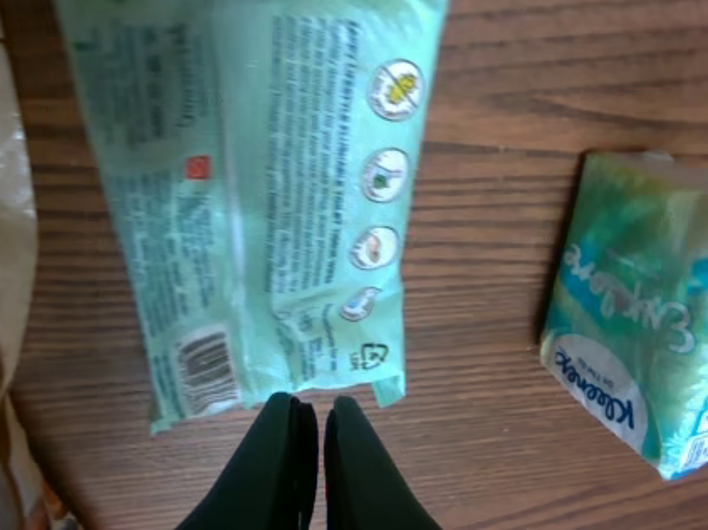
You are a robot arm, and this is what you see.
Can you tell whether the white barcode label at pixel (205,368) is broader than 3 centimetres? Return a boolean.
False
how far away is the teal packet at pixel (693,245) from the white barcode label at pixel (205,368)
12.3 centimetres.
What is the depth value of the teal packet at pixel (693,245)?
12.6 centimetres.
